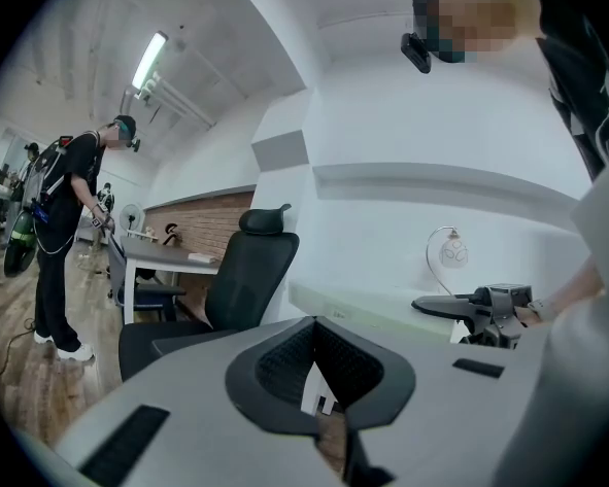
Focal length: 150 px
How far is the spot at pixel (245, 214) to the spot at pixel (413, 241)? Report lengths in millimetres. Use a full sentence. The Euclidean distance from the spot at pixel (245, 214) to the spot at pixel (413, 241) measures 938 millimetres.
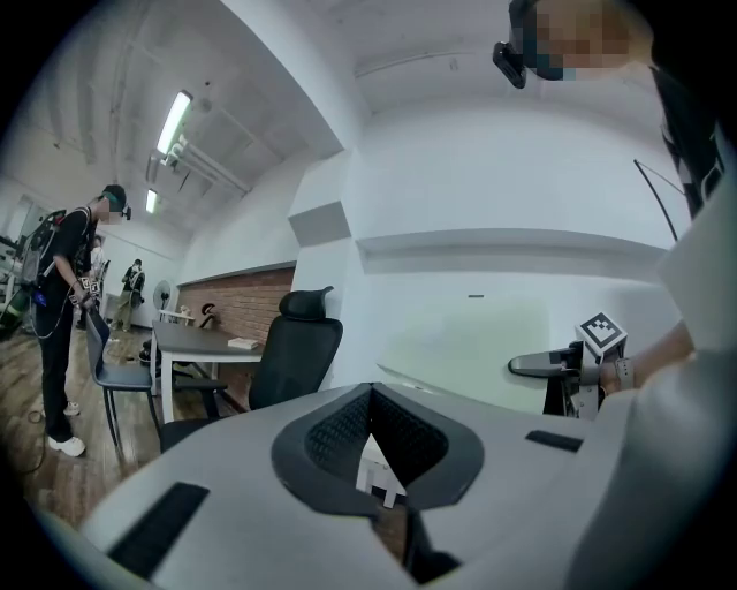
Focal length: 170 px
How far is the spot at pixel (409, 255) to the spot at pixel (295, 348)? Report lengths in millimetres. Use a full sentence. The Euclidean distance from the spot at pixel (409, 255) to the spot at pixel (295, 348) measures 764 millimetres.
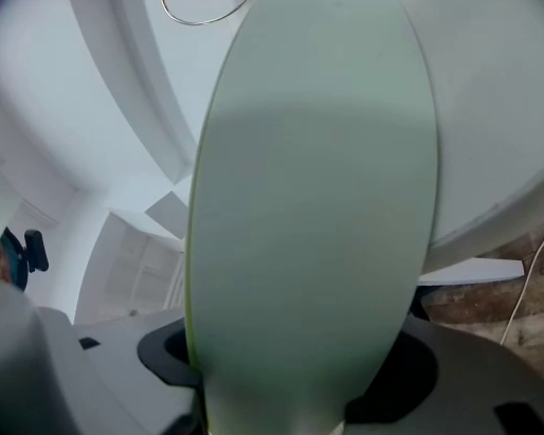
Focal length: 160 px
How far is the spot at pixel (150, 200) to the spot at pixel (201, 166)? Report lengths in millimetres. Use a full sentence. The Euclidean distance from the spot at pixel (150, 200) to the spot at pixel (201, 166) measures 1068 millimetres.
